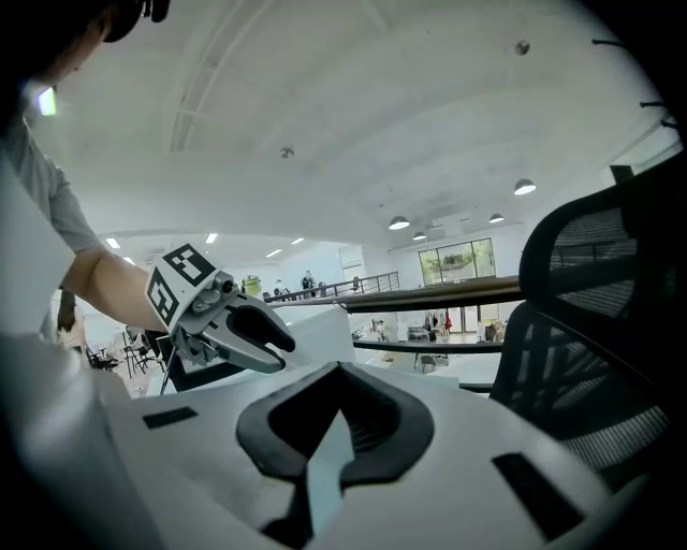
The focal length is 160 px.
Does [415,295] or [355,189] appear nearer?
[415,295]

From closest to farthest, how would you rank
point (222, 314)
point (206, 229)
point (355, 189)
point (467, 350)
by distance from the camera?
point (222, 314), point (467, 350), point (206, 229), point (355, 189)

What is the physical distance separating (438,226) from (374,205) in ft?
8.834

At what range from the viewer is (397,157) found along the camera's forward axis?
297.1 cm

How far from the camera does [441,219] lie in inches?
206.95

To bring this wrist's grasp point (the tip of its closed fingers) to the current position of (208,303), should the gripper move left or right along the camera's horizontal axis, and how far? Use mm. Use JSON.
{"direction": "left", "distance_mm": 155}

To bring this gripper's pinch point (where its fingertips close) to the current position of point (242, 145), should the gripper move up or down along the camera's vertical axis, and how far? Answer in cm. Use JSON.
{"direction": "up", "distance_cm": 230.2}

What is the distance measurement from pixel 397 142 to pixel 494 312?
22.636 feet

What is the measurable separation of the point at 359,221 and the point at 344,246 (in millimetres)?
1225

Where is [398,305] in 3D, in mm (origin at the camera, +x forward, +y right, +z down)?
(590, 206, 95)

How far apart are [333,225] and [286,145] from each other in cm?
213.2

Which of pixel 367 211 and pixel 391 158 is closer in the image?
pixel 391 158

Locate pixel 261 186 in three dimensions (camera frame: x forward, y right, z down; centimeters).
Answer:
(252.2, -150.5, -171.5)

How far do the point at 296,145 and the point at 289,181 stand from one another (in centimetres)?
76.2

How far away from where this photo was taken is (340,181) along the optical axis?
3.630 metres

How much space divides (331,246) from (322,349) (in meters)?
5.613

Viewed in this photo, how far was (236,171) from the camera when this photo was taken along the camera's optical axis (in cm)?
213.9

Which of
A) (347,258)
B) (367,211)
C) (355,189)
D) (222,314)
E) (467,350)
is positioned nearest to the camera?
(222,314)

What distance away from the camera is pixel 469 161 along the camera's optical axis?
283.8 cm

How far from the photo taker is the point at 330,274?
5.865m

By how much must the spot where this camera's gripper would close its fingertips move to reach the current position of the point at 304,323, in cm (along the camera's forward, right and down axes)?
(33.3, -10.5, 6.9)

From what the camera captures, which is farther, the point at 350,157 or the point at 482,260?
the point at 482,260

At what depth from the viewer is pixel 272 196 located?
2.710 metres

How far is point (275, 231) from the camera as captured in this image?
2799 millimetres

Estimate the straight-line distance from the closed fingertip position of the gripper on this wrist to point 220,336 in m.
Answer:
0.144

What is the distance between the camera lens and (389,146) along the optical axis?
8.778 feet

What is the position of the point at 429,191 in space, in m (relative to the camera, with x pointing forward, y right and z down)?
(4.212, 2.592, -2.686)
